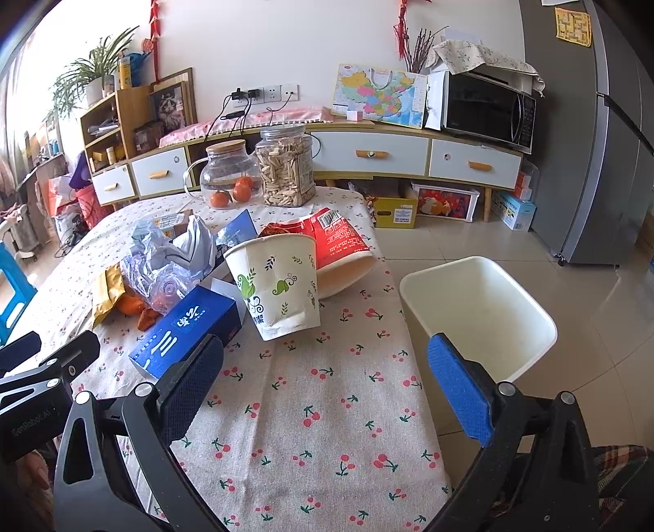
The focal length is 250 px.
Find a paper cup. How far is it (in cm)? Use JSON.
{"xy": [273, 270], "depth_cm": 20.0}
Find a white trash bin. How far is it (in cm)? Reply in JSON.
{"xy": [469, 300], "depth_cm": 45.5}
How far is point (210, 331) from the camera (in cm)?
19.4
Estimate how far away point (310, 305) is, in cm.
20.6
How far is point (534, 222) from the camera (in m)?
0.981
